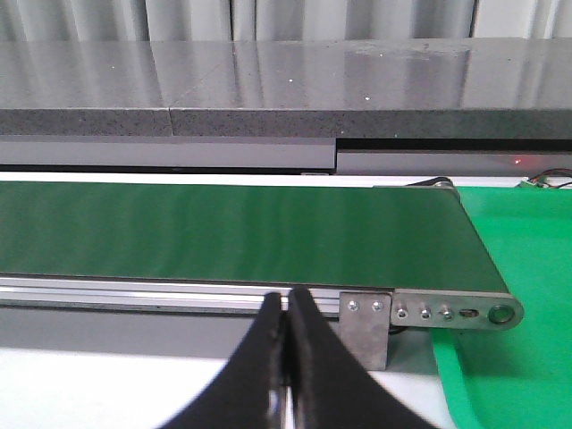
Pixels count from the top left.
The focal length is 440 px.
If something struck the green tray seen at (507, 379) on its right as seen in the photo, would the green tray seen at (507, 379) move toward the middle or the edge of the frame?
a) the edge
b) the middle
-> b
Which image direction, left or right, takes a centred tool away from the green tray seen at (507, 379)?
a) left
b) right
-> a
